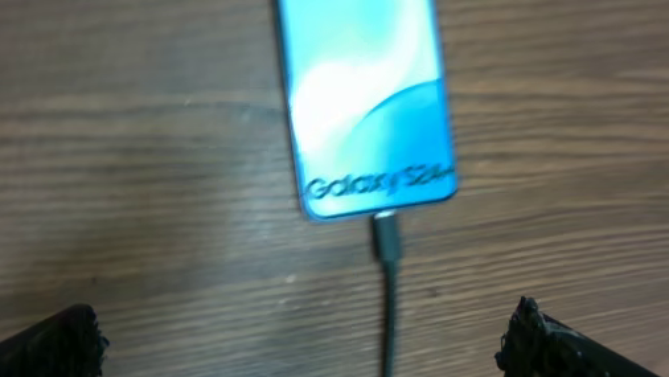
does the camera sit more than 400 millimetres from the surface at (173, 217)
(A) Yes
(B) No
B
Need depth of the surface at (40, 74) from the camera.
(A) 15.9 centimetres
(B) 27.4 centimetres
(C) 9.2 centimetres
A
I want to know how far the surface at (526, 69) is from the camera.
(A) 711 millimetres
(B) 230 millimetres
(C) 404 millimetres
B
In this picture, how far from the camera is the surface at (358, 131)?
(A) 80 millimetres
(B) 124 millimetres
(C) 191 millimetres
C
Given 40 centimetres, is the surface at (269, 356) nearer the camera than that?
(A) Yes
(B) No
A
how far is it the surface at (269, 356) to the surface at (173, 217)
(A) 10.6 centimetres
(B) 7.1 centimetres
B
